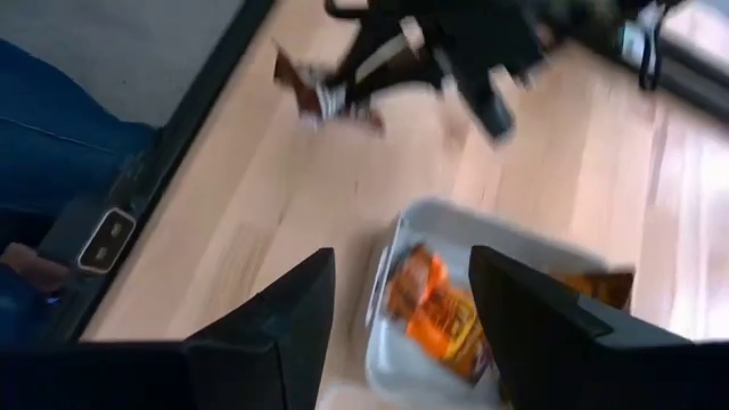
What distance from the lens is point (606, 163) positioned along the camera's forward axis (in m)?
0.43

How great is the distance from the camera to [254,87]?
0.35 meters

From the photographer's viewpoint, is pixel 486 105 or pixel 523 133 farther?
pixel 523 133

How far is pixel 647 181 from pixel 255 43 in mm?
474

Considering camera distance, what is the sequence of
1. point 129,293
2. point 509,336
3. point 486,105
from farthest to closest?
point 129,293 → point 486,105 → point 509,336

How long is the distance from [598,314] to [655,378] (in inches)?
0.81

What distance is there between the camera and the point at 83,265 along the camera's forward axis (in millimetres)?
236

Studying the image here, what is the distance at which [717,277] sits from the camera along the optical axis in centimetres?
43.1

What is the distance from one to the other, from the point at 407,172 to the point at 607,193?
24.5 cm

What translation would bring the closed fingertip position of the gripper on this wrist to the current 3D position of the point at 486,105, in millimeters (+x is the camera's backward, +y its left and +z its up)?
(-125, -68, 82)

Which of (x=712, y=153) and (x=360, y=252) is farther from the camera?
(x=712, y=153)

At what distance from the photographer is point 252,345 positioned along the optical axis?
2.20 inches

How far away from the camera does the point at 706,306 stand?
1.366 ft

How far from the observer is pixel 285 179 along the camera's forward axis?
0.33 meters

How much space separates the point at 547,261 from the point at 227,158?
0.29 meters

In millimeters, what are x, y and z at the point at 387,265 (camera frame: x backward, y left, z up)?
(-321, -21, -52)

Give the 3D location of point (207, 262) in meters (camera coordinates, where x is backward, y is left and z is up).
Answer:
(-0.300, 0.127, -0.046)

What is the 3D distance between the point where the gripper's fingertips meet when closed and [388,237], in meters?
0.23

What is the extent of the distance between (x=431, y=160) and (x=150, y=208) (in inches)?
10.11

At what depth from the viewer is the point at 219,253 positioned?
11.98 inches

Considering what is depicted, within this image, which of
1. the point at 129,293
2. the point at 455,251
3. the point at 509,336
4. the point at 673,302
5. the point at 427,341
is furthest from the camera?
the point at 673,302

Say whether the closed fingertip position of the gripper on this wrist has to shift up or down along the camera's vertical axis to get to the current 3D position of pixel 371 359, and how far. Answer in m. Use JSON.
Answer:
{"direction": "down", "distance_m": 0.111}

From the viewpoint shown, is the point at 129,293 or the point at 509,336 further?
the point at 129,293

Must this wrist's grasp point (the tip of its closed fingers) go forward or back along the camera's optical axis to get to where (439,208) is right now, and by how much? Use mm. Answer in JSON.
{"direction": "forward", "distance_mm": 172}

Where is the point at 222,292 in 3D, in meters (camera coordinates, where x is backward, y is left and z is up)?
(-0.298, 0.114, -0.070)

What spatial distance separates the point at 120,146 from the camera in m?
0.31

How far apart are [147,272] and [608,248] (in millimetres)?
454
